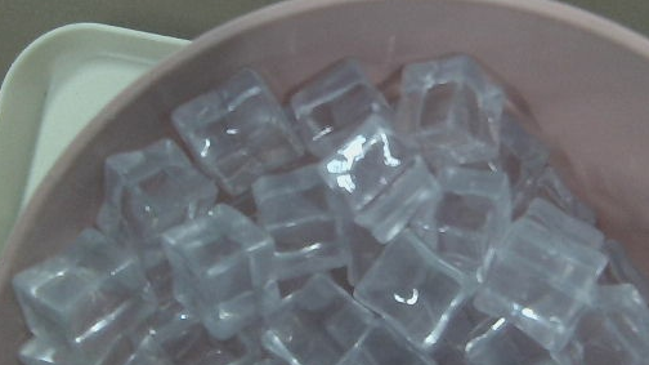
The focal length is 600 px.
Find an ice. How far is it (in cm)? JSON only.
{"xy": [236, 132], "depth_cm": 15.3}
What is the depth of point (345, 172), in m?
0.158
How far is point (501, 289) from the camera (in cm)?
15.4
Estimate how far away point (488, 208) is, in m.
0.162
